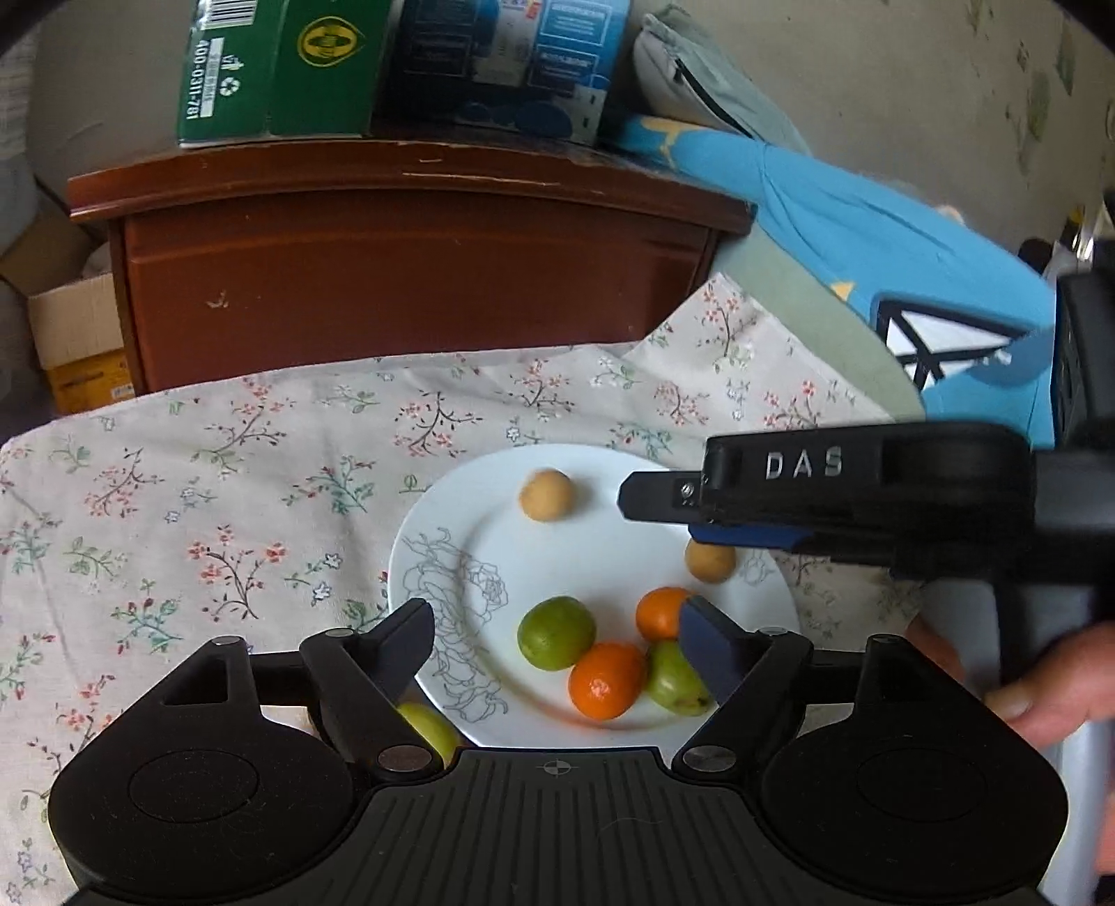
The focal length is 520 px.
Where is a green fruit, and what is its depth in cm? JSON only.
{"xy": [554, 633], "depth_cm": 19.9}
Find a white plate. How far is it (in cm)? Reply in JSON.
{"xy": [459, 528], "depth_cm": 25.5}
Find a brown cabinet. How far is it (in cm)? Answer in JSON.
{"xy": [418, 277], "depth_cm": 31.6}
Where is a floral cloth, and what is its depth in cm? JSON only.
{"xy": [175, 501], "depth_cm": 23.0}
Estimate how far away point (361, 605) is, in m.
0.219
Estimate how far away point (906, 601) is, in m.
0.290
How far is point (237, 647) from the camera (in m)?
0.089
